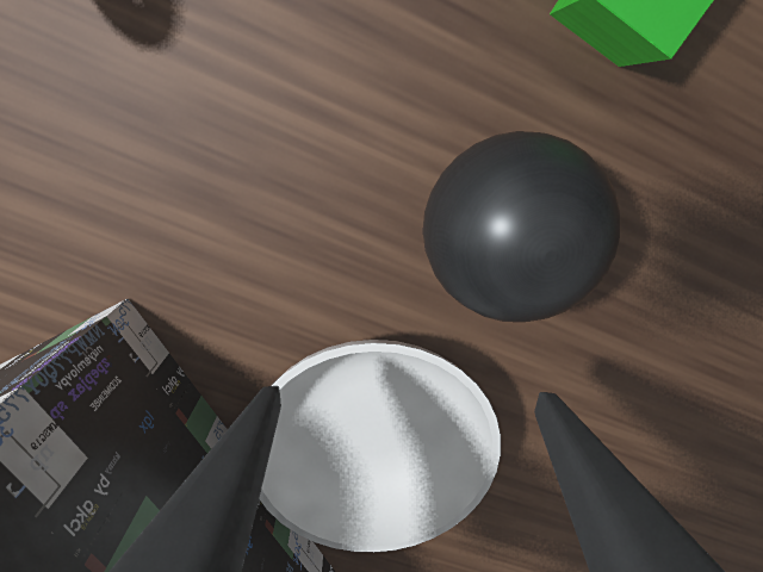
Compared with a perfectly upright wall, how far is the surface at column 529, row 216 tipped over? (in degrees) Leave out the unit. 67
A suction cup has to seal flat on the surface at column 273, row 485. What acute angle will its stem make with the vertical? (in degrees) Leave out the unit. 70
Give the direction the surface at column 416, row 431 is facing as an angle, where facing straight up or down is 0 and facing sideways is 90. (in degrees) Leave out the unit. 0
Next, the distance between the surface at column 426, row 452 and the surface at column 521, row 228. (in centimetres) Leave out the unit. 12.0
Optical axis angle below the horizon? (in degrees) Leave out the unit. 69
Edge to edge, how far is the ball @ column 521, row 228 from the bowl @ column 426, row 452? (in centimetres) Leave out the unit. 2.1
